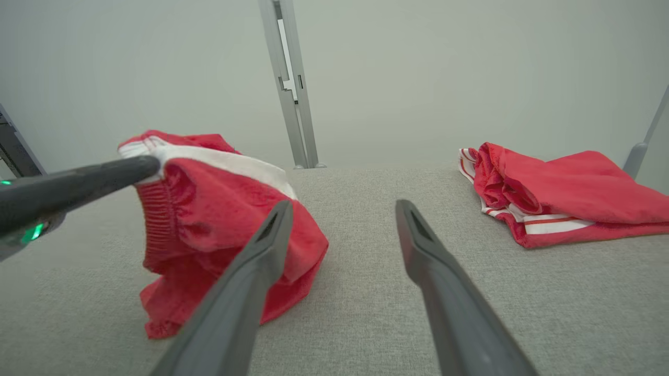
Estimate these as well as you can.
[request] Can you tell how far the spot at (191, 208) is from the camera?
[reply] around 14.6 cm
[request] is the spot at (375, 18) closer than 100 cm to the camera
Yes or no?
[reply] yes
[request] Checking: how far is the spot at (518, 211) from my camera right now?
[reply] around 27.1 cm
